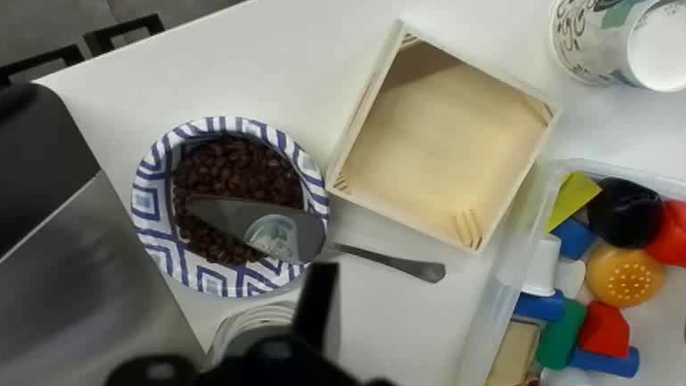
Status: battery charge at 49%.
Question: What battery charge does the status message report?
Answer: The reported battery charge is 49%.

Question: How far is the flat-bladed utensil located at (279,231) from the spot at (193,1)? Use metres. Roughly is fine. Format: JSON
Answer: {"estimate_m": 0.88}

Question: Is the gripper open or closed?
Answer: It is unclear from this view.

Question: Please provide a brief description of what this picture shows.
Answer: A patterned bowl of dark brown beans with a flat-bladed metal utensil resting across it sits on a white surface beside an empty wooden box, a clear bin of colorful objects and a stack of patterned cups.

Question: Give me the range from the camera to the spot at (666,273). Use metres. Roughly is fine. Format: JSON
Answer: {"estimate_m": 0.54}

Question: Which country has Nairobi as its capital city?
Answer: Nairobi is the capital city of Kenya.

